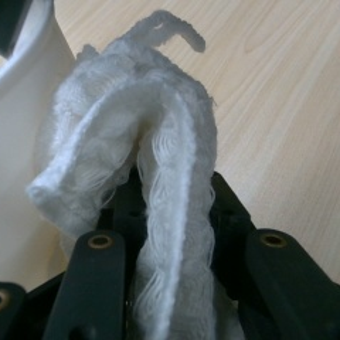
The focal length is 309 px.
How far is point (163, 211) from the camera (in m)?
0.074
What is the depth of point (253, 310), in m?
0.066
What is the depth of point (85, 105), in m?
0.084
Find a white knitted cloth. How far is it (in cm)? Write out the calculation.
Location: (140, 142)
Edge pixels: (30, 196), (213, 173)
Apparent size = sqrt((213 - 30)**2 + (196 - 173)**2) = 184 px
Physical size ~ 4.9 cm
Distance from the camera = focal length * physical size / apparent size = 309 * 4.9 / 184 = 8.2 cm
